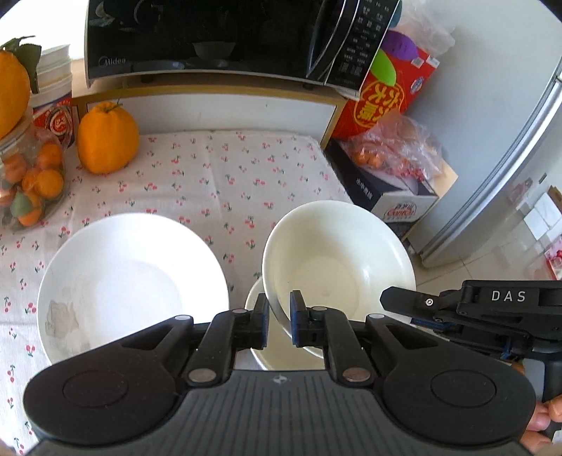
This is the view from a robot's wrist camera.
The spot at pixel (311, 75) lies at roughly 0.356m from the camera.
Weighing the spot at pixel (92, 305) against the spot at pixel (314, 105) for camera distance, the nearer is the spot at pixel (92, 305).
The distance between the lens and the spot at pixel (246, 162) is 0.391m.
